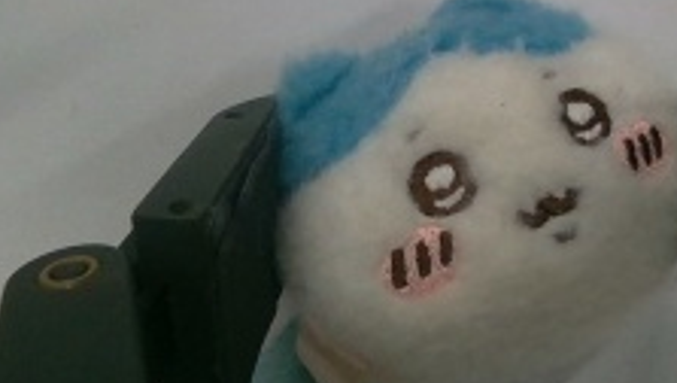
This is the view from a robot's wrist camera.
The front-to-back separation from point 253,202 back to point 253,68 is 43 millimetres.
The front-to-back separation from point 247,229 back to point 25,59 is 46 millimetres.
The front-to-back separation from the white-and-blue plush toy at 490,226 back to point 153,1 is 50 millimetres.
